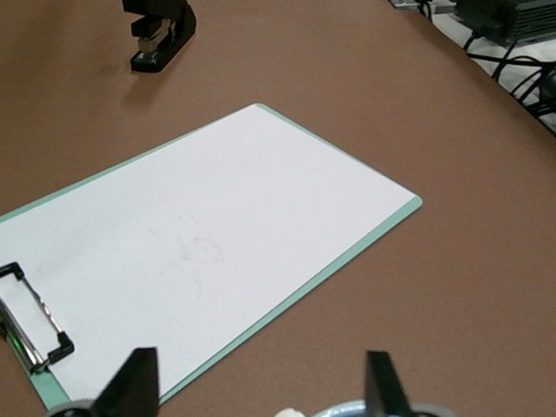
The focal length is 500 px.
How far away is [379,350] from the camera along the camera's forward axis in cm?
31.2

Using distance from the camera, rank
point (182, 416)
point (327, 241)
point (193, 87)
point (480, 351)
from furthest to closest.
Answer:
point (193, 87), point (327, 241), point (480, 351), point (182, 416)

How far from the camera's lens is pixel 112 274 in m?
0.358

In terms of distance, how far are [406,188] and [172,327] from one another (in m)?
0.229

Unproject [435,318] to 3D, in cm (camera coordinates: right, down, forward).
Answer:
(10.6, 7.4, 32.9)

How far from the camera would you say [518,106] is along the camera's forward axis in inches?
20.98

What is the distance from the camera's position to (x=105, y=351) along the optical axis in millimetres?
312

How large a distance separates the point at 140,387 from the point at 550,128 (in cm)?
51.7

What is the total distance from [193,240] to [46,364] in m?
0.129

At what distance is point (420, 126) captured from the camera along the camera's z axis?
1.644 ft

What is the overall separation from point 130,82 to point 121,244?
26.7 centimetres

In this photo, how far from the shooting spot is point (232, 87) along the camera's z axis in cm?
56.5

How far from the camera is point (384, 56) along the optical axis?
0.623 m

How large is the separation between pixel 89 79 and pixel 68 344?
0.371m

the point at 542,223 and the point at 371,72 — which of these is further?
the point at 371,72

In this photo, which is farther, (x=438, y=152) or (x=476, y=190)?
(x=438, y=152)

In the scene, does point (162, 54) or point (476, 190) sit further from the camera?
point (162, 54)

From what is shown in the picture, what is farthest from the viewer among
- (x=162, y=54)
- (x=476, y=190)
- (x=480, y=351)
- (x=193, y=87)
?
(x=162, y=54)

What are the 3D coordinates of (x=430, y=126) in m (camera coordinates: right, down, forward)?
(0.157, -0.084, 0.501)

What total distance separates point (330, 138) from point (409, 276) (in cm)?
18.2

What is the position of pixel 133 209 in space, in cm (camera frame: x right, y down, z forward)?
(-11.8, 0.1, 40.9)

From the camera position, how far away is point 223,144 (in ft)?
1.568

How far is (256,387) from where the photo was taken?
0.968 feet
